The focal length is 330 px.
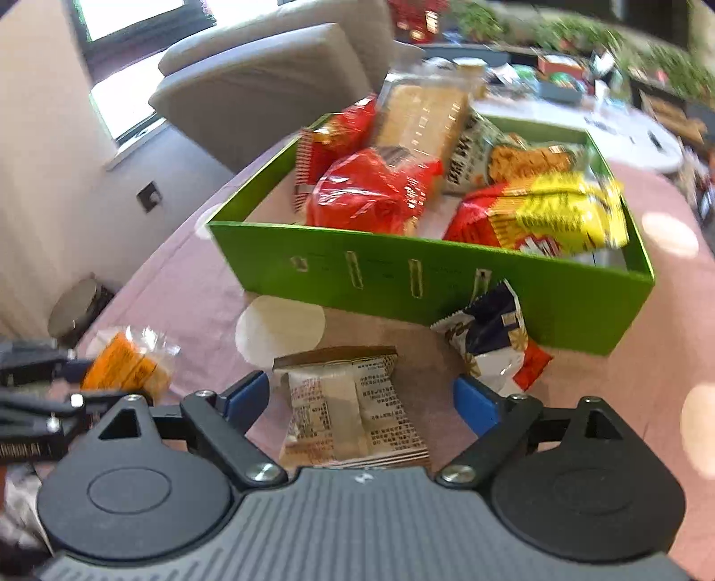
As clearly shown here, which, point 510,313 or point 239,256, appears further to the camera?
point 239,256

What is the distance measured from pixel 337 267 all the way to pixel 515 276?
9.9 cm

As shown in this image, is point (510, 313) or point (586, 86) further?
point (586, 86)

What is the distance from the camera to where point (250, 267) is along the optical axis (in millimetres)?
229

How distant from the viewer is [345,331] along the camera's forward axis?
215 millimetres

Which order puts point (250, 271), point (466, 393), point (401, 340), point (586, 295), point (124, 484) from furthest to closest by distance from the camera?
point (250, 271)
point (401, 340)
point (586, 295)
point (466, 393)
point (124, 484)

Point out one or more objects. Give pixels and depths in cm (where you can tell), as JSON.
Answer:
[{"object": "dark packet", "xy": [492, 344], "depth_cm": 15.1}, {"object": "green box", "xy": [447, 286], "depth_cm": 17.0}, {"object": "beige snack packet", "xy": [351, 409]}]

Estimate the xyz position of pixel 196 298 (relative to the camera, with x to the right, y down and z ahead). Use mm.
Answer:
(-144, 1, 266)

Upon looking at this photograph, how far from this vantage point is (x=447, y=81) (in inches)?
9.55

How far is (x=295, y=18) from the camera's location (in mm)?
443

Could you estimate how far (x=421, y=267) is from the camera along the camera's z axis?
16.7 centimetres

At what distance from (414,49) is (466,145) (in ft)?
2.13

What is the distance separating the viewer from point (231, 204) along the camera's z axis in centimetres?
22.7

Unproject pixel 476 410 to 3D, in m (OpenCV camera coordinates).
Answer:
(0.040, 0.040, 0.107)

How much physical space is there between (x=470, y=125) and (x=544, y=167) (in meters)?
0.08

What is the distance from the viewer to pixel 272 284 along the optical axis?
0.23 meters

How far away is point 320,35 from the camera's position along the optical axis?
1.314ft

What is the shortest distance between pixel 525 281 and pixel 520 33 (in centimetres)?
244.8
